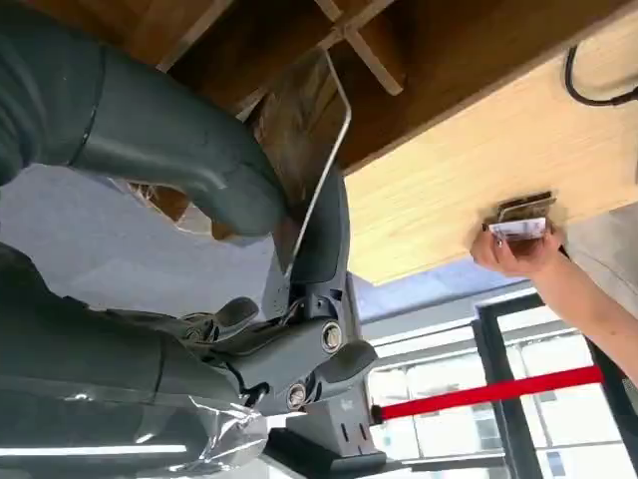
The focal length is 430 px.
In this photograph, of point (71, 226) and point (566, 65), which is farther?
point (71, 226)

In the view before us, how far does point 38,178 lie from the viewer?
149.3 centimetres

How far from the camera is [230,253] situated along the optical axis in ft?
7.282

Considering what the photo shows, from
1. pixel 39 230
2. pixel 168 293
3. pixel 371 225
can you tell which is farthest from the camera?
pixel 168 293

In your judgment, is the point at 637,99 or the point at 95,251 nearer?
the point at 637,99

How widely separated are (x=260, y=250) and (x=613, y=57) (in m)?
1.999

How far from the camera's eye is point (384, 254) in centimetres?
55.9

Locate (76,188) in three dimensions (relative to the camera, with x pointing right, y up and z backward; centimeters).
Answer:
(-91.5, 19.3, -157.6)

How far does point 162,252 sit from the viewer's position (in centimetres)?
211.2

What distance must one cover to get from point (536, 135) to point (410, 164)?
107mm

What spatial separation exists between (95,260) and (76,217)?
434 millimetres

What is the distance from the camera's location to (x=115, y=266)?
220.1cm

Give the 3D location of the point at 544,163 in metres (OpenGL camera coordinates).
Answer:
(0.211, 0.072, -0.414)

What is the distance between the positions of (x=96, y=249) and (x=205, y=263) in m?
0.548

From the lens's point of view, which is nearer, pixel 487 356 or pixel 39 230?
pixel 39 230

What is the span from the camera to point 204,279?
2490mm

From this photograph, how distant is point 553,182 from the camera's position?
449 millimetres

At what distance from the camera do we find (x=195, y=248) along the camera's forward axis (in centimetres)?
212.6

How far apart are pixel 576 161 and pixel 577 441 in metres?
3.198

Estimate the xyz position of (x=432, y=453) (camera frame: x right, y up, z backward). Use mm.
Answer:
(884, -1684, -3406)

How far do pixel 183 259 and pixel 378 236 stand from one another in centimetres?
188.3

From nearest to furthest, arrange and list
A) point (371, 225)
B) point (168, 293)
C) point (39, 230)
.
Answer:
point (371, 225)
point (39, 230)
point (168, 293)

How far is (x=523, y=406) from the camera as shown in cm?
313.1
